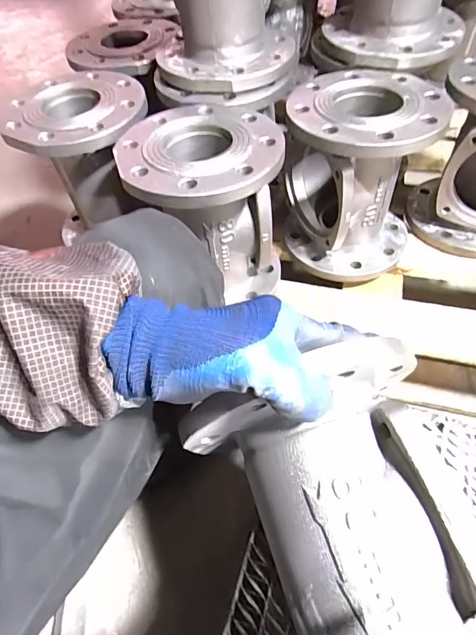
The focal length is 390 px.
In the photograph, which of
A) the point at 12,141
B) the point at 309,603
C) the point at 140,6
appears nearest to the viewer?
the point at 309,603

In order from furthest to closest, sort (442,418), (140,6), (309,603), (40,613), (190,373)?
(140,6), (442,418), (40,613), (309,603), (190,373)

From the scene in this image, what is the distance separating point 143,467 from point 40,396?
0.146m

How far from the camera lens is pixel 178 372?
213 mm

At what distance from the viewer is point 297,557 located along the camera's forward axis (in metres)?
0.246

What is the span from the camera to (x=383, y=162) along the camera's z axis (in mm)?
475

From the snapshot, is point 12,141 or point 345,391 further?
point 12,141

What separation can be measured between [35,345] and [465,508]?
0.422 m

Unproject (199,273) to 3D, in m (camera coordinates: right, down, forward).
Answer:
(-0.028, -0.032, 0.289)

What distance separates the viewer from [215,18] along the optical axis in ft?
1.547

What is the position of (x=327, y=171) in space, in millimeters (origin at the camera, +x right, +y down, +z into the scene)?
(139, -227, 607)

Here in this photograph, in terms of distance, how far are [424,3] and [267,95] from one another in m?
0.228

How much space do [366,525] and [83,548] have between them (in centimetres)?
23.1

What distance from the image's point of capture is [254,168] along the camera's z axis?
409 millimetres

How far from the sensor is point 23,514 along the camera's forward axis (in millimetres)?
270

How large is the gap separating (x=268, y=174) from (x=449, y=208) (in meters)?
0.335

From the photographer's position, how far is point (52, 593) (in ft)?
1.011

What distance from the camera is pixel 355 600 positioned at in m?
0.221

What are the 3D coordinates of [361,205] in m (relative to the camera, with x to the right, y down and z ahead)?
(0.164, -0.149, 0.519)

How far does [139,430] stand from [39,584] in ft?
0.449

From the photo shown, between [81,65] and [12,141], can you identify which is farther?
[81,65]

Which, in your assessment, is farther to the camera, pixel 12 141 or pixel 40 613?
pixel 12 141

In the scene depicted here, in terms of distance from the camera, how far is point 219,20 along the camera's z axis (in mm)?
473
